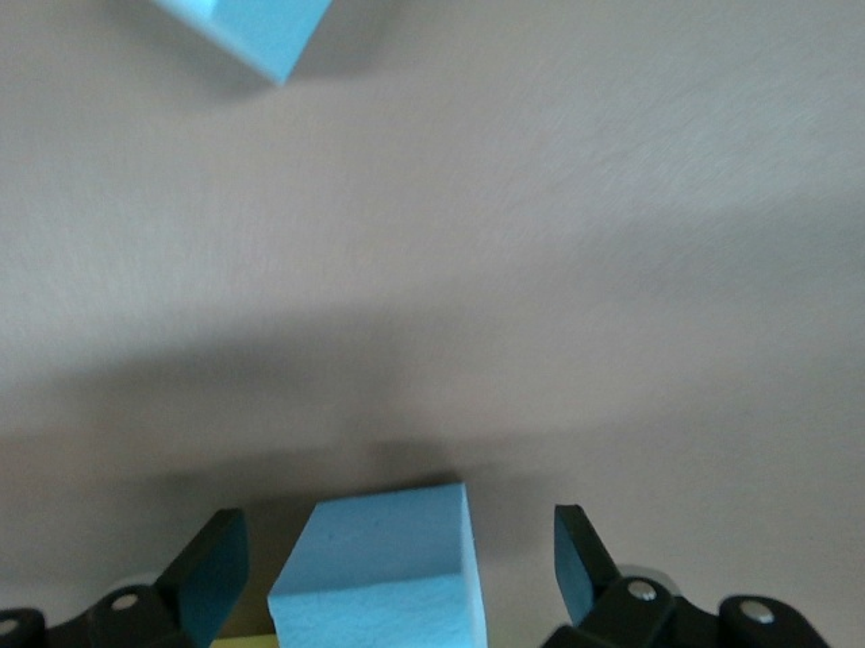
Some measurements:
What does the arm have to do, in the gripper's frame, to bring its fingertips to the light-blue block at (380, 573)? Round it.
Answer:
0 cm left / 1 cm down / 2 cm back
